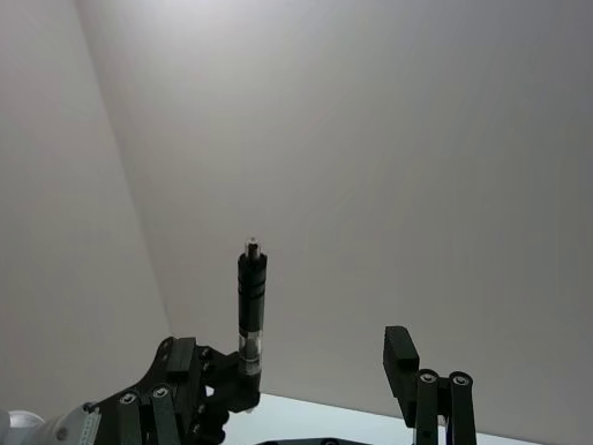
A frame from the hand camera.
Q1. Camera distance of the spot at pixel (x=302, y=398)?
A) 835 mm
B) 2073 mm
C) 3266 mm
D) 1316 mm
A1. A

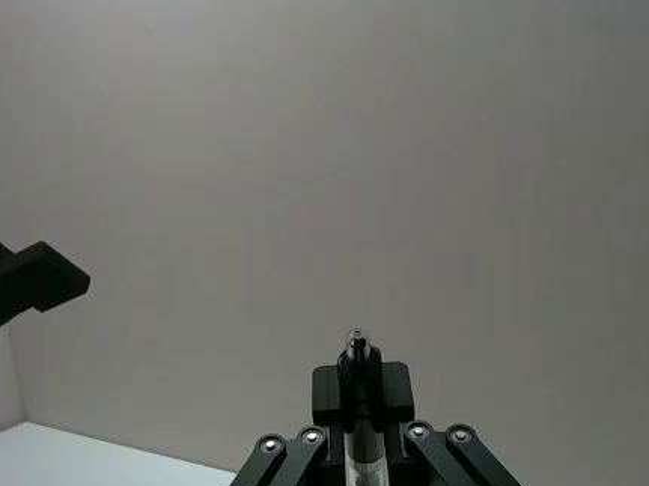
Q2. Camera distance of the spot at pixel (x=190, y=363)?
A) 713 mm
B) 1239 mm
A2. A

